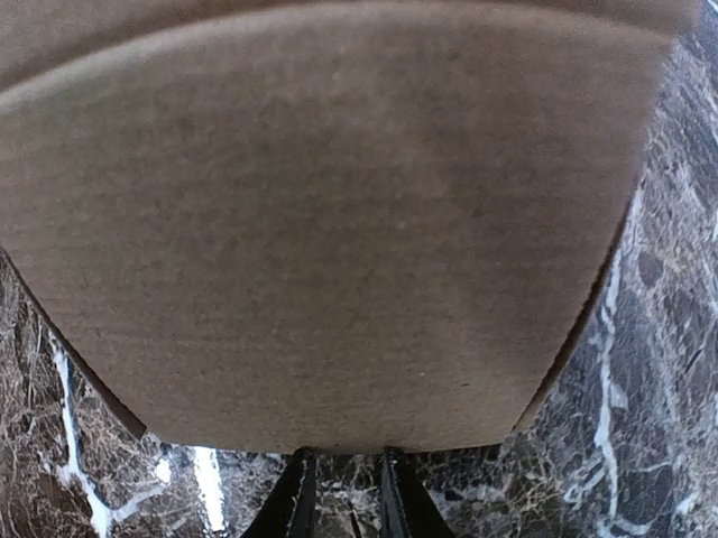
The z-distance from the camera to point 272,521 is 2.4 inches.
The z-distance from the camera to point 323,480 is 4.9 inches.
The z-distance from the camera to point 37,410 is 5.4 inches.
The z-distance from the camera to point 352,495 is 4.8 inches.
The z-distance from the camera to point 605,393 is 4.9 inches.
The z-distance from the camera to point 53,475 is 5.0 inches.
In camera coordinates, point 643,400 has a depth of 4.8 inches.
